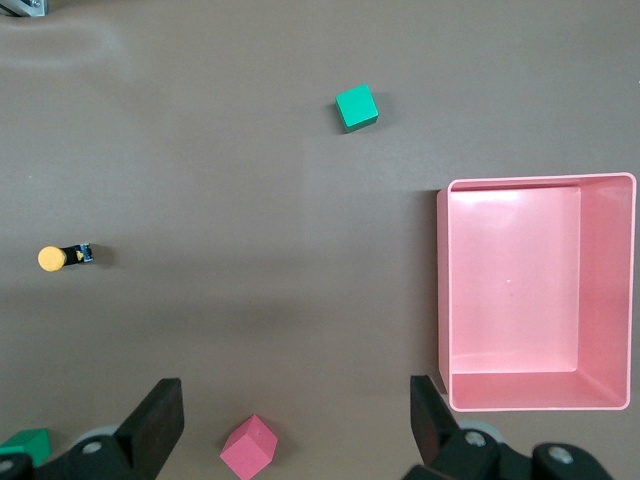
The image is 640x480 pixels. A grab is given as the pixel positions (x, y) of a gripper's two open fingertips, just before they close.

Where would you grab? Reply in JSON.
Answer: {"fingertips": [[334, 118], [378, 102]]}

